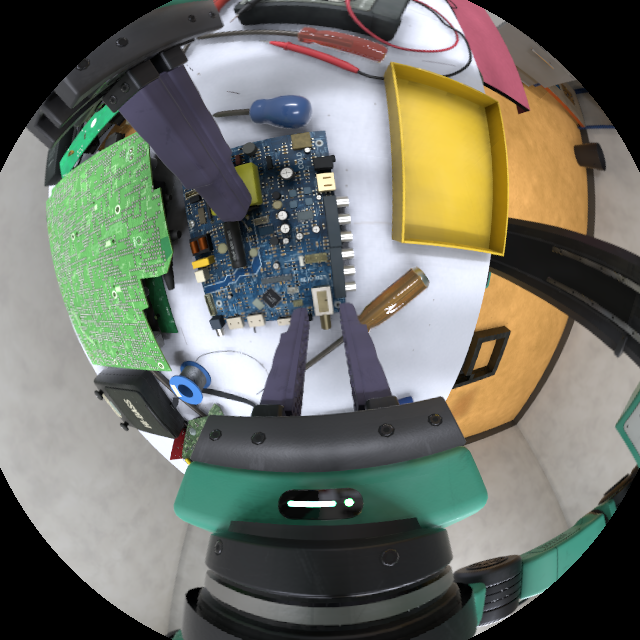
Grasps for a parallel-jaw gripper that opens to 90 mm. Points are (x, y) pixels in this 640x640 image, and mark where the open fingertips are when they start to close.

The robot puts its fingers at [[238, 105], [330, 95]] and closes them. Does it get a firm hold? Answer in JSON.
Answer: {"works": false, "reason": "slips"}

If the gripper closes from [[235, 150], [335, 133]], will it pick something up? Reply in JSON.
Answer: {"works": false, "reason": "slips"}

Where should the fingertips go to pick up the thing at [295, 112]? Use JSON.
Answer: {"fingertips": [[234, 127], [332, 112]]}

